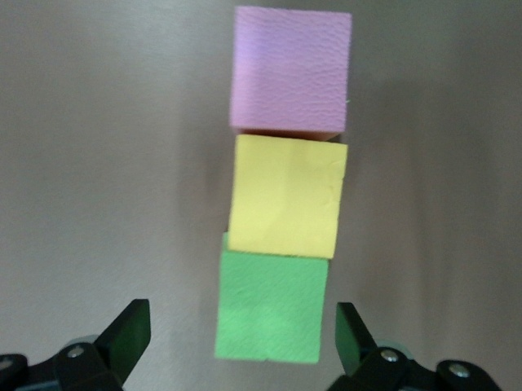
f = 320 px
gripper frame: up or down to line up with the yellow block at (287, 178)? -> up
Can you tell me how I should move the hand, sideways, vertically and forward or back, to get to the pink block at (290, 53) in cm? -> 2.4 right / 13.6 up / 0.8 forward
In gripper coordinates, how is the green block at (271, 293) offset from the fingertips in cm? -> 1.4 right / 0.9 up / 1.1 forward
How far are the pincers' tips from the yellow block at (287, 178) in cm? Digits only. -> 7.7
